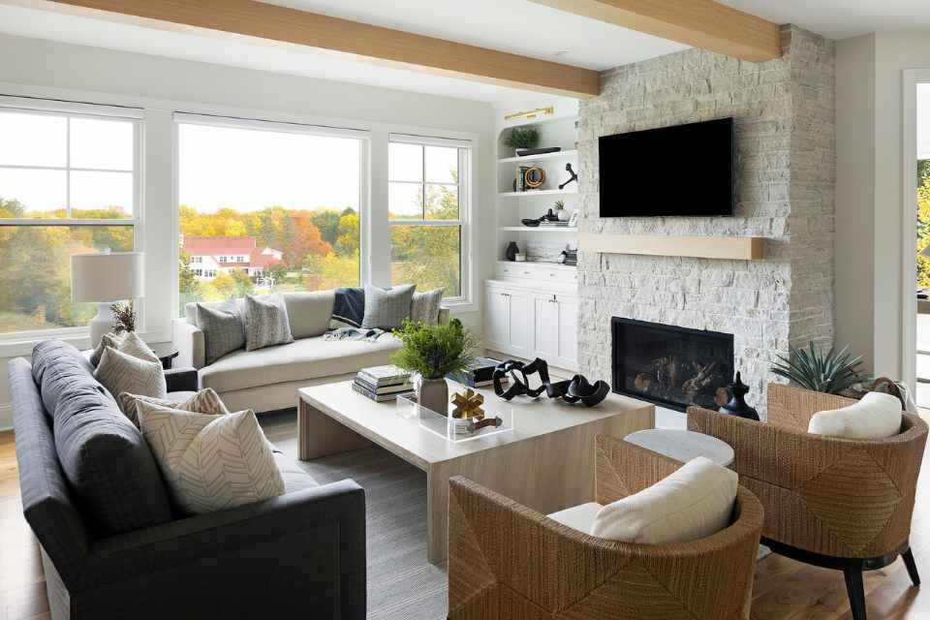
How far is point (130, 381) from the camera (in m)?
2.801
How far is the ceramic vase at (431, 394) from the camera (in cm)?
320.5
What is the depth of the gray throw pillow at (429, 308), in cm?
561.3
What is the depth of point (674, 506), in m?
1.541
